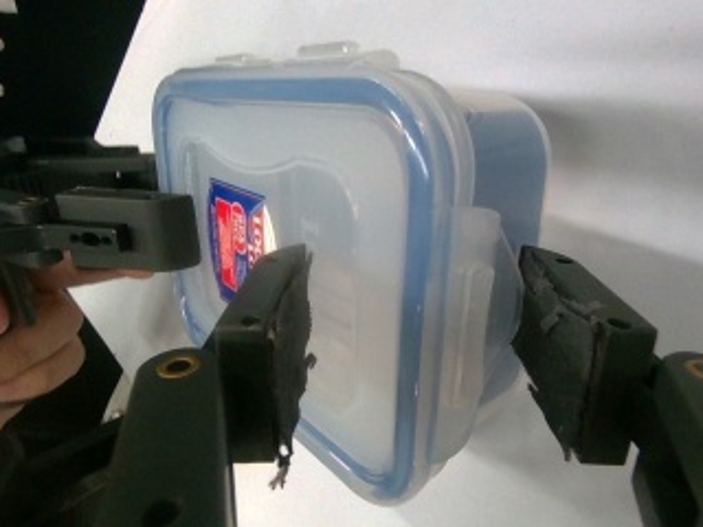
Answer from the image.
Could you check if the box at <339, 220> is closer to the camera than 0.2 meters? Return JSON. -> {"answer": true}
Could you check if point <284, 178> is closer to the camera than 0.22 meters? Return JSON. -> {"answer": true}
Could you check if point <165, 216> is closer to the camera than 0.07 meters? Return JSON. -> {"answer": false}
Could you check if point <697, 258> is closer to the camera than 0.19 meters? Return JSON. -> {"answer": true}
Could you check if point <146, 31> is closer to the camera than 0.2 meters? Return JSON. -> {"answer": false}
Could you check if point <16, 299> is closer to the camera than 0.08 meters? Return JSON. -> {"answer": false}
